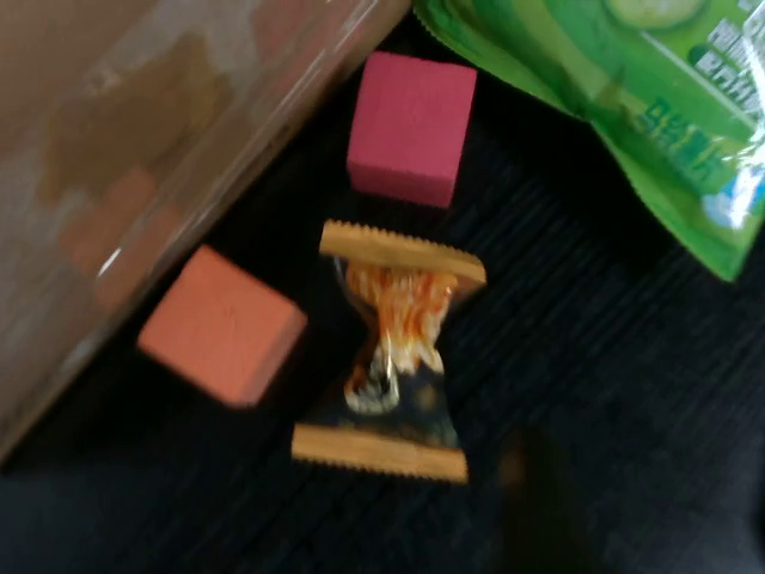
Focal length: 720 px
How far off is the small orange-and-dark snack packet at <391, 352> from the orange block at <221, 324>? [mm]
approx 52 mm

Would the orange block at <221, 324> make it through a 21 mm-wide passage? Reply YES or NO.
NO

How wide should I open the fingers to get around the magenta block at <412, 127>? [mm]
Probably around 36 mm.

